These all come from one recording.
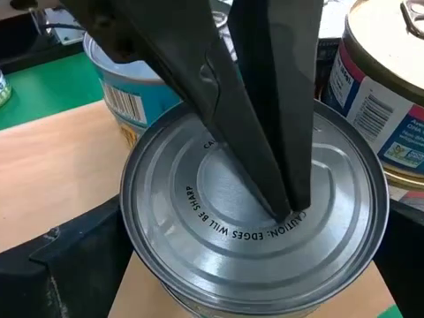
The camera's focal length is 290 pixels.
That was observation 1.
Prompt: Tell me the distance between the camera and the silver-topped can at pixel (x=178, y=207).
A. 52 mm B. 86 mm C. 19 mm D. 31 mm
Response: B

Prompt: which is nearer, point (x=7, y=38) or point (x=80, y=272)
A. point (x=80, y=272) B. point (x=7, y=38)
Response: A

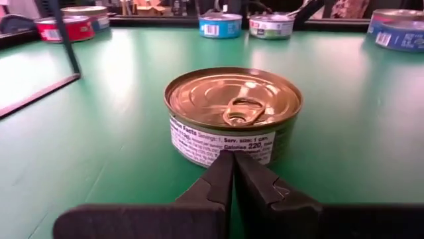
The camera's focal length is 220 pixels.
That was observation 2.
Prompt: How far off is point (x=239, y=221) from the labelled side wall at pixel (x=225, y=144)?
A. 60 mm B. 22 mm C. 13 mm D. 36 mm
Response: D

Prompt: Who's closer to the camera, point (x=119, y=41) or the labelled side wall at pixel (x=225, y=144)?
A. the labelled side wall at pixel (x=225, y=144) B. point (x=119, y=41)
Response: A

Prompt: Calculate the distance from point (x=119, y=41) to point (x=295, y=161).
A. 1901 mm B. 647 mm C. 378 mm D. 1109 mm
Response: C

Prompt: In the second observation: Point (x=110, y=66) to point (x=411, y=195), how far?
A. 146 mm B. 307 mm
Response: B

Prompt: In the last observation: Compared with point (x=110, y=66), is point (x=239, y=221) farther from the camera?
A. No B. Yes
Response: A

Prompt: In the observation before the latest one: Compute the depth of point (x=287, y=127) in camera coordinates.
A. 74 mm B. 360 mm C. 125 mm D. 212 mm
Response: A

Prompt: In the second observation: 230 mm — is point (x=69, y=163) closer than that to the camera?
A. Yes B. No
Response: A

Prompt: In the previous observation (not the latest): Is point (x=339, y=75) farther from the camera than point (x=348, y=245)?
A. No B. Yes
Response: B

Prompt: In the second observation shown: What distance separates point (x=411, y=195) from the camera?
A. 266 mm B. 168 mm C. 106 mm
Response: C

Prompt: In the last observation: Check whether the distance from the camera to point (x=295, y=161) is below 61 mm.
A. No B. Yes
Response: A

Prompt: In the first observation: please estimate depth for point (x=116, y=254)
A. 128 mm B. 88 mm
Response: B

